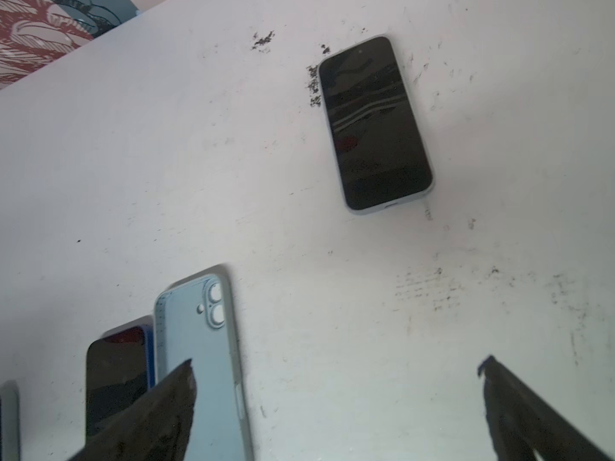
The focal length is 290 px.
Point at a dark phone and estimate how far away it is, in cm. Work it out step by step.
Location: (374, 129)
Endpoints: (332, 136), (411, 111)
Size in pixels = sqrt((411 - 332)^2 + (136 - 111)^2) = 83 px
Physical size: about 7.0 cm
Depth = focal length * physical size / size in pixels = 290 * 7.0 / 83 = 24.5 cm
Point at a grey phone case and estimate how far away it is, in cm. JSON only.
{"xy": [194, 335], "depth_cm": 25.3}
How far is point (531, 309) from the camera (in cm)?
19.1
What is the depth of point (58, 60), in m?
0.431
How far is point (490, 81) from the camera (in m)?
0.238
